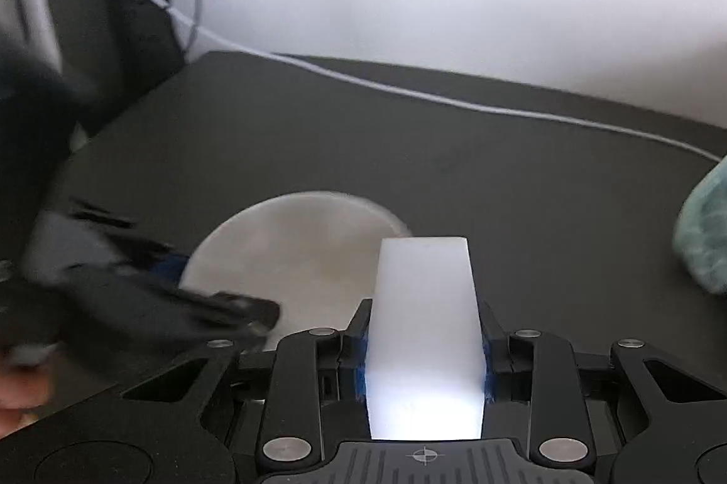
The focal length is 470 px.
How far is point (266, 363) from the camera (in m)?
0.09
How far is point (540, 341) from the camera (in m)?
0.10
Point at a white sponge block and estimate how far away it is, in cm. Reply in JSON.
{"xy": [424, 314], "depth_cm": 11.4}
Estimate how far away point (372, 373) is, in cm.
10.1
